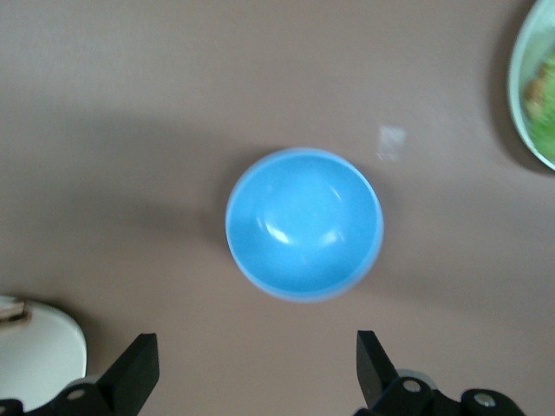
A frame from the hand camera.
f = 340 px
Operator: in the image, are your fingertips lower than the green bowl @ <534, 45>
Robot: Yes.
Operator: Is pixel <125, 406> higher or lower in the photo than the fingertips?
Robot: Lower.
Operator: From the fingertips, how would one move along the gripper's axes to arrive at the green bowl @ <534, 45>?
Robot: Right by 0.228 meters, up by 0.194 meters and forward by 0.140 meters.
